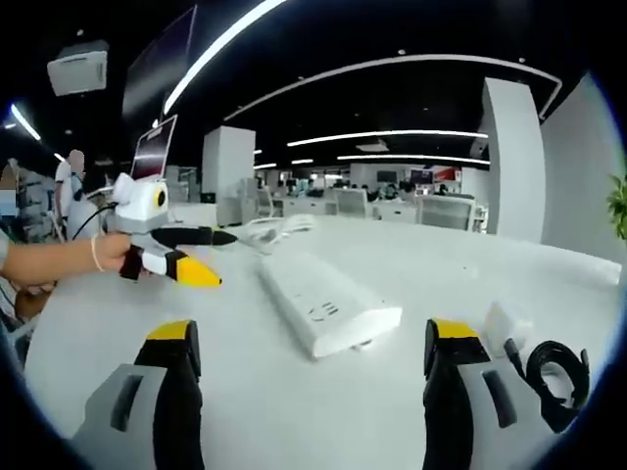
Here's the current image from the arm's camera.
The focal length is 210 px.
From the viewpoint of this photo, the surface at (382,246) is 20.0 inches away.
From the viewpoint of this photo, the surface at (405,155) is 180.5 inches away.
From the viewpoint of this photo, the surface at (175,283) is 10.2 inches away.
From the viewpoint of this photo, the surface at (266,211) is 141.6 inches away.
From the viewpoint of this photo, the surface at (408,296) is 9.9 inches away.
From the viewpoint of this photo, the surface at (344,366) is 5.5 inches away.
